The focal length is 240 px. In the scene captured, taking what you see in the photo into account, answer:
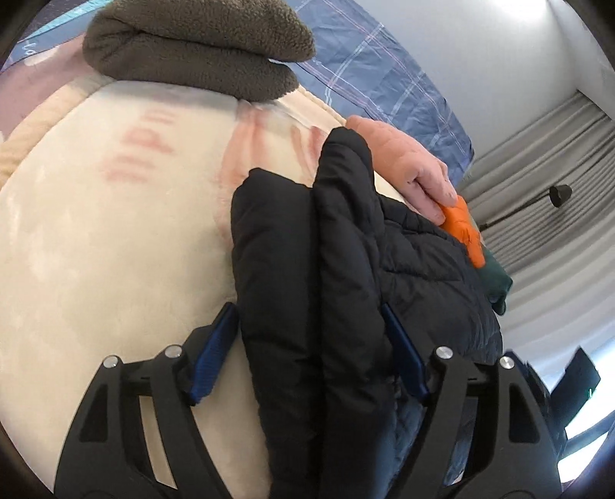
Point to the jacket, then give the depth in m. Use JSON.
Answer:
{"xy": [308, 268], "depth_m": 0.096}

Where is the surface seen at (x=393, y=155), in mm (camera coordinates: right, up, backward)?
(162, 170, -407)

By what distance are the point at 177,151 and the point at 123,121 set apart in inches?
2.26

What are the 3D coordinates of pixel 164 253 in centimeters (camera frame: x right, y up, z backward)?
(-6.8, -0.4, -9.6)

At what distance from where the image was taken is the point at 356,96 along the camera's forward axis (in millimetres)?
786

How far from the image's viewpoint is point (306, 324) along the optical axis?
8.7 centimetres

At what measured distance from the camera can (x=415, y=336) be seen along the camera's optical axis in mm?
82

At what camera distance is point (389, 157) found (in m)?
0.412

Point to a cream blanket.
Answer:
[96, 238]

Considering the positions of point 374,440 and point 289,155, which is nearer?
point 374,440

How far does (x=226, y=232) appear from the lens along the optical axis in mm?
123

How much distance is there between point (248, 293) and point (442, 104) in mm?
1368

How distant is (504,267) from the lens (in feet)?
3.577

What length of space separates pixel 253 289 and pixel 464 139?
155.7 cm

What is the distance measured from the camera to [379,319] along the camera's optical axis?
8.9 cm

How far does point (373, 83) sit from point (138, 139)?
99.4cm

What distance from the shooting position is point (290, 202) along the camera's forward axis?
4.06 inches

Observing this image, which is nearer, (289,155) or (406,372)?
(406,372)

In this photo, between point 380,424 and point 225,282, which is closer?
point 380,424
